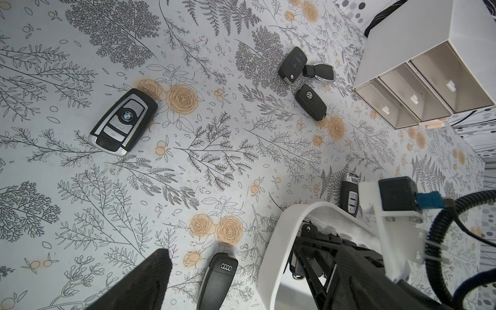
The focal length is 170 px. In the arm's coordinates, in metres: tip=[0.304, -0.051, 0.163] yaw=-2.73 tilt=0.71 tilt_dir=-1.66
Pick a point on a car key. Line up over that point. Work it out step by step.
Car key: at (292, 67)
Going straight down, the gripper lands at: (208, 211)
Offset right in the picture ≈ 0.127 m
Offset up in the picture ≈ 0.214 m
Picture right, in the arm's axes = (cos(yaw), sin(yaw)) = (cos(-2.73), sin(-2.73)) = (-0.916, -0.400)
Picture up, in the arm's axes = (-sin(yaw), cos(yaw)) = (0.400, -0.916)
Move = offset right × picture right + offset up × picture up = 0.127 × (-0.916, -0.400) + 0.214 × (0.400, -0.916) = (-0.031, -0.247) m
Goal = tip + move = (0.304, -0.051) + (-0.031, -0.247) = (0.273, -0.298) m
Distance to move = √((-0.031)² + (-0.247)²) = 0.249 m
Lined up before the move (within 0.02 m)? 0.249 ≥ 0.02, so no
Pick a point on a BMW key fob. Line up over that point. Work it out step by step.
BMW key fob: at (114, 136)
Going straight down, the gripper lands at: (208, 211)
Offset right in the picture ≈ -0.107 m
Offset up in the picture ≈ 0.084 m
Picture right, in the arm's axes = (cos(yaw), sin(yaw)) = (cos(-2.73), sin(-2.73)) = (-0.916, -0.400)
Picture up, in the arm's axes = (-sin(yaw), cos(yaw)) = (0.400, -0.916)
Move = offset right × picture right + offset up × picture up = -0.107 × (-0.916, -0.400) + 0.084 × (0.400, -0.916) = (0.132, -0.034) m
Goal = tip + move = (0.304, -0.051) + (0.132, -0.034) = (0.436, -0.085) m
Distance to move = √(0.132² + (-0.034)²) = 0.136 m
Lined up before the move (within 0.02 m)? 0.136 ≥ 0.02, so no
